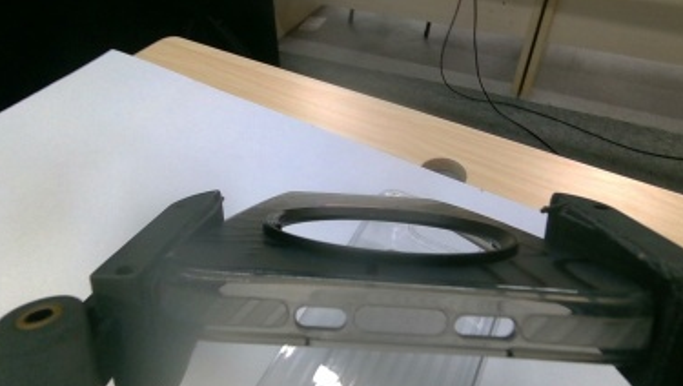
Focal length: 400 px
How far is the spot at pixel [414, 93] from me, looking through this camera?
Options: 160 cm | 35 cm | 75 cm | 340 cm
160 cm
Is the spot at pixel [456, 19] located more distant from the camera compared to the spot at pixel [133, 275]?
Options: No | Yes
Yes
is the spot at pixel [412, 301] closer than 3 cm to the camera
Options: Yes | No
No
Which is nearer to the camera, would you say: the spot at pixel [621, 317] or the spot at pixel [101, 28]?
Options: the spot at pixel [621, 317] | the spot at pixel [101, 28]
the spot at pixel [621, 317]
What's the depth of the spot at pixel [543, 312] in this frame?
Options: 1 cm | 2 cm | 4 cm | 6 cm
6 cm
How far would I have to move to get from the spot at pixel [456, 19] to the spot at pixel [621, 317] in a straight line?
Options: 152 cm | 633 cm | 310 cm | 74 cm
152 cm
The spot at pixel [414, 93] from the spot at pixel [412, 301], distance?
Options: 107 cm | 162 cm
162 cm
